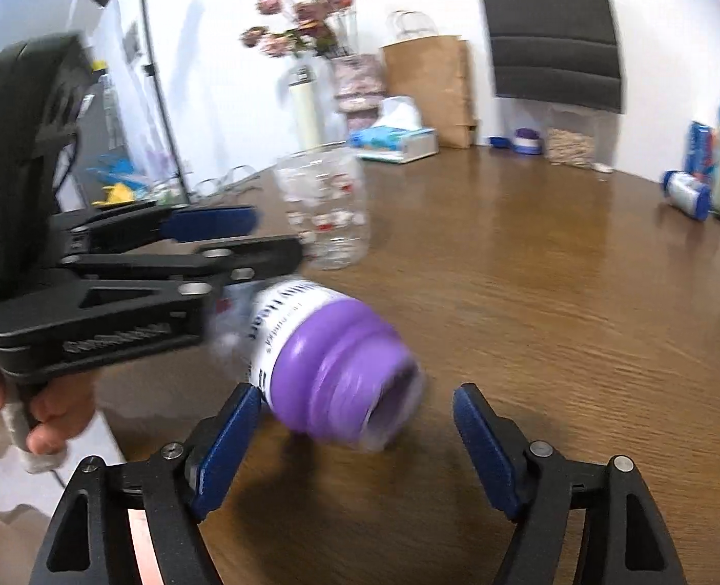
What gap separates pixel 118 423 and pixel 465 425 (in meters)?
0.21

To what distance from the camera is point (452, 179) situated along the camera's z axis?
427 mm

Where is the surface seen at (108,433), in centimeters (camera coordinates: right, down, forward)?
(-17.0, 9.4, 14.5)

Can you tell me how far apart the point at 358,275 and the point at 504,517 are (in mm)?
199

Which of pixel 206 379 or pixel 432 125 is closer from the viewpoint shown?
pixel 206 379

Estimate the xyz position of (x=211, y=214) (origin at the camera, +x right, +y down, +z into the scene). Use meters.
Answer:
(-0.083, -0.044, 0.159)

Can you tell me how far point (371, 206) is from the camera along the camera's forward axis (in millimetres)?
372

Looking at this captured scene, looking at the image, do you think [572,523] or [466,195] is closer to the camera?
[572,523]

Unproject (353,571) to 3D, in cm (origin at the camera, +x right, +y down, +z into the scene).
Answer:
(-0.2, 10.7, 8.6)

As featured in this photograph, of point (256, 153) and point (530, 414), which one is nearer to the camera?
point (530, 414)

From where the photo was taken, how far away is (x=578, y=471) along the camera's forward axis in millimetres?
59

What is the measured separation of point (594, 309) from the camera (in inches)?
6.97

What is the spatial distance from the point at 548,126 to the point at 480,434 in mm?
613

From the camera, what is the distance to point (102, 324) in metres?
0.07

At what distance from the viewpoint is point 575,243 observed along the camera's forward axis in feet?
0.81

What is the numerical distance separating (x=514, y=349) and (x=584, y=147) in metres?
0.52

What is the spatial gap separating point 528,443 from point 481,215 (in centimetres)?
28.5

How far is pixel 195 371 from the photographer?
0.616 ft

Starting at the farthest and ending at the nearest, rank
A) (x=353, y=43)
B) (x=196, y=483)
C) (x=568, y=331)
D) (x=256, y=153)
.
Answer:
(x=256, y=153)
(x=353, y=43)
(x=568, y=331)
(x=196, y=483)

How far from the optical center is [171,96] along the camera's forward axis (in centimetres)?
124.5

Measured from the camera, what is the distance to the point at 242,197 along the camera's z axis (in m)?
0.51

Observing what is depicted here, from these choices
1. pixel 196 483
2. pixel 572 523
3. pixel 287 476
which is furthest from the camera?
pixel 287 476

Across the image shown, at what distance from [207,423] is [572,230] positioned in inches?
13.50
